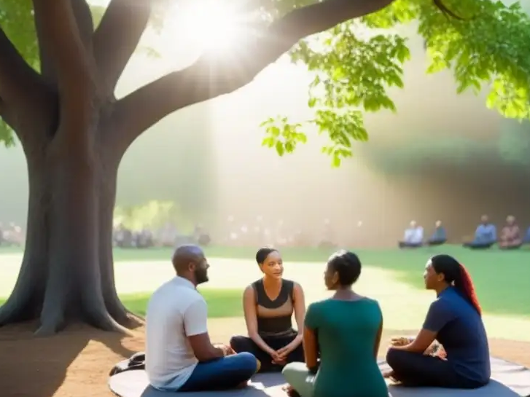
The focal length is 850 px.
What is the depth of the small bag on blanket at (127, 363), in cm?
814.8
